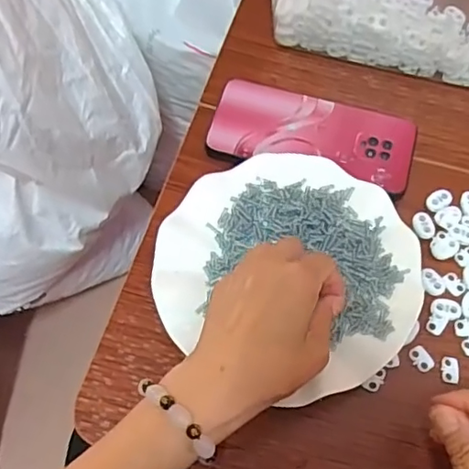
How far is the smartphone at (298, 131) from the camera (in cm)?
45.3
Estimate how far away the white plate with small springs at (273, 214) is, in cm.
40.0
